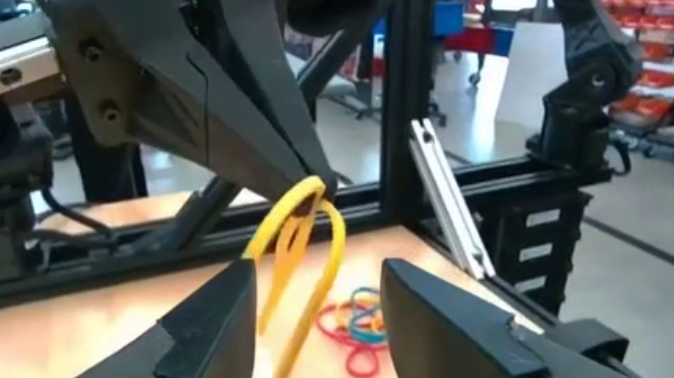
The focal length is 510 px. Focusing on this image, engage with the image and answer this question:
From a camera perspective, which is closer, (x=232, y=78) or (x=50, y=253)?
(x=232, y=78)

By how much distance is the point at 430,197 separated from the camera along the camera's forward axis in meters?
0.47

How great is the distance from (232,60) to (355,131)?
3239 mm

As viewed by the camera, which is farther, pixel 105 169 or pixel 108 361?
pixel 105 169

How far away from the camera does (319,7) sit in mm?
208

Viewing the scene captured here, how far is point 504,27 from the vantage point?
3891 millimetres

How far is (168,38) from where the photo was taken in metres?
0.13

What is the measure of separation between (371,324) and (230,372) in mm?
299

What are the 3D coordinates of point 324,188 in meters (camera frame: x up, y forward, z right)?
(0.000, 0.125, -0.003)

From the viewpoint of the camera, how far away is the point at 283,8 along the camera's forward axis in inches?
6.34

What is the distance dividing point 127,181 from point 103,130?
60.5cm

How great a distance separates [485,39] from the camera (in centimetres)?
393.0

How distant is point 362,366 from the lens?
1.066 feet

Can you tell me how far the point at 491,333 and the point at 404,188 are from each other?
42.2cm

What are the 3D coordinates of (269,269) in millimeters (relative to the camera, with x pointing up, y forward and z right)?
(-69, 427, -58)

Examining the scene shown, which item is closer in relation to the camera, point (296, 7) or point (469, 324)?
point (469, 324)

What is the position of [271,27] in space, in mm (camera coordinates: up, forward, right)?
(46, 143, -19)

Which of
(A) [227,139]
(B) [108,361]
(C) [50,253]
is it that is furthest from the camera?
(C) [50,253]

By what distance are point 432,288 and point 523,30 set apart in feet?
12.74

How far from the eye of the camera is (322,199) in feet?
0.42

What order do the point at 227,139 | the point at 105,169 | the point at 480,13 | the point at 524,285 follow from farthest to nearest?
the point at 480,13, the point at 105,169, the point at 524,285, the point at 227,139

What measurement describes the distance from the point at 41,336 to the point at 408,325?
0.34m

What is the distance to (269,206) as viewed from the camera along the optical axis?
50.5cm
